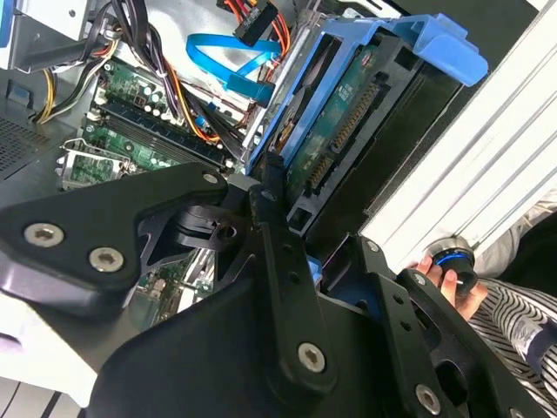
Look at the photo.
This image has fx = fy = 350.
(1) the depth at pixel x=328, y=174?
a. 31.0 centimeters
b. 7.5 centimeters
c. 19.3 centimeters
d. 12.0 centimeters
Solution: d. 12.0 centimeters
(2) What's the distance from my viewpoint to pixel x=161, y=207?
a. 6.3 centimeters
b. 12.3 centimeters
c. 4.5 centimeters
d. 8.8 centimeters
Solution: d. 8.8 centimeters
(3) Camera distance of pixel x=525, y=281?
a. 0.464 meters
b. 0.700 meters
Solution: b. 0.700 meters
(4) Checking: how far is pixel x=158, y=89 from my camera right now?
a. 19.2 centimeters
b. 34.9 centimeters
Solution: b. 34.9 centimeters
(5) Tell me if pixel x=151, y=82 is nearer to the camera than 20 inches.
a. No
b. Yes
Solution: b. Yes
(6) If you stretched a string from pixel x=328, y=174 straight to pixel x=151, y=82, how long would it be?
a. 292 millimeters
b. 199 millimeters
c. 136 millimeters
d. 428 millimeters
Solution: a. 292 millimeters
